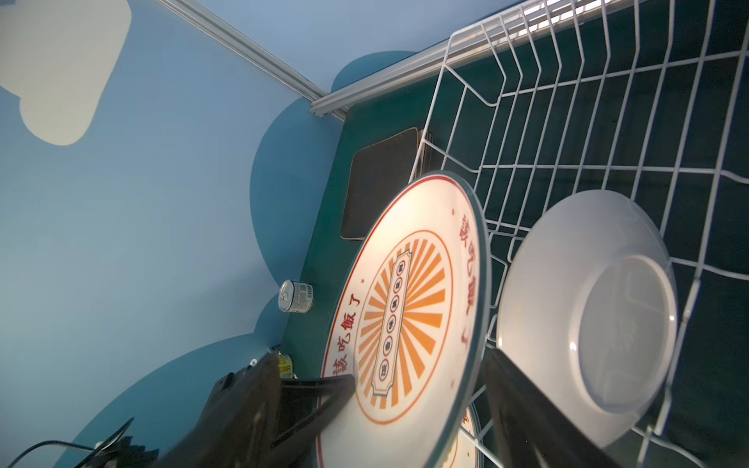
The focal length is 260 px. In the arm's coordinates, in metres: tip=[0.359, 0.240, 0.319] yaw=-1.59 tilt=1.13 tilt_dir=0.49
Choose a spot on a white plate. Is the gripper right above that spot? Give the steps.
White plate: at (586, 327)
Spot straight below the gripper: (442, 358)
Error right in the picture ≈ 0.043 m
Error up in the picture ≈ 0.014 m
Picture right, in the arm's axes = (cos(yaw), sin(yaw)) = (cos(-1.59), sin(-1.59)) = (-0.019, -1.000)
Picture up, in the arm's axes = (-sin(yaw), cos(yaw)) = (1.000, -0.019)
Move = error right * picture right + error up * picture up = 0.043 * (-0.019, -1.000) + 0.014 * (1.000, -0.019) = (0.013, -0.043) m
New position = tip + move = (0.359, 0.240) + (0.013, -0.043) = (0.372, 0.197) m
Length of the move = sqrt(0.013^2 + (-0.043)^2) = 0.045 m
Lined up (within 0.02 m)? 0.045 >= 0.02, so no
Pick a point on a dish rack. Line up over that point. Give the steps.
Dish rack: at (602, 96)
Spot straight below the gripper: (442, 358)
Error right in the picture ≈ 0.107 m
Error up in the picture ≈ 0.262 m
Picture right, in the arm's axes = (cos(yaw), sin(yaw)) = (cos(-1.59), sin(-1.59)) = (-0.019, -1.000)
Picture up, in the arm's axes = (-sin(yaw), cos(yaw)) = (1.000, -0.019)
Move = error right * picture right + error up * picture up = 0.107 * (-0.019, -1.000) + 0.262 * (1.000, -0.019) = (0.260, -0.112) m
New position = tip + move = (0.359, 0.240) + (0.260, -0.112) = (0.619, 0.128) m
Length of the move = sqrt(0.260^2 + (-0.112)^2) = 0.283 m
Lined up already (within 0.02 m)? 0.283 >= 0.02, so no
